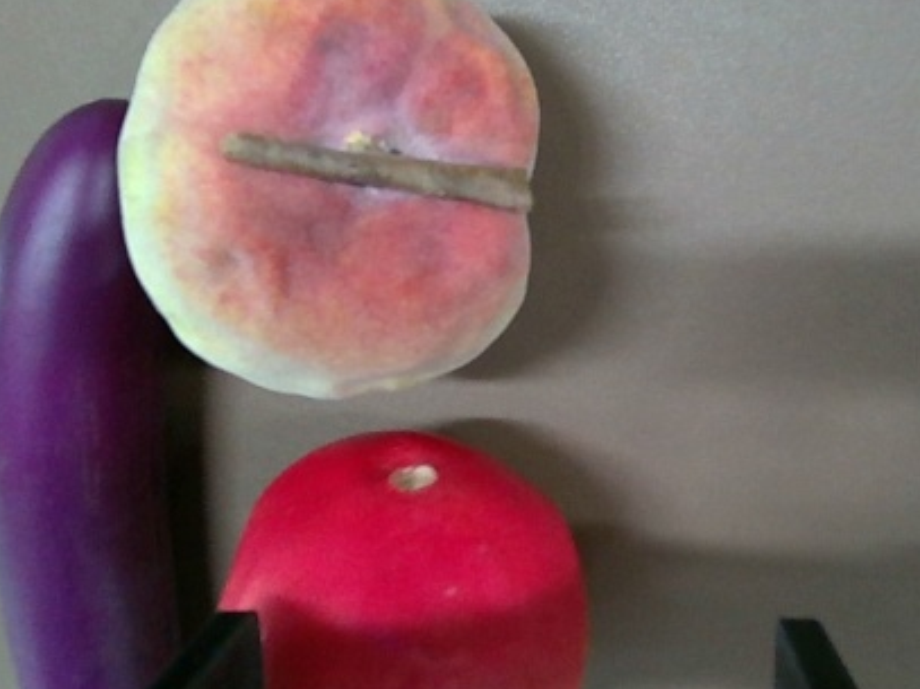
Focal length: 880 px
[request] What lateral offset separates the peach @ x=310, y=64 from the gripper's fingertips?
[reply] Something like 3.2 centimeters left.
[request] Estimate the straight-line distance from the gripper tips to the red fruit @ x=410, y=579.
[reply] Around 2.8 centimeters to the red fruit @ x=410, y=579.
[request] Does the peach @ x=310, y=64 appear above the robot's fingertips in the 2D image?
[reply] Yes.
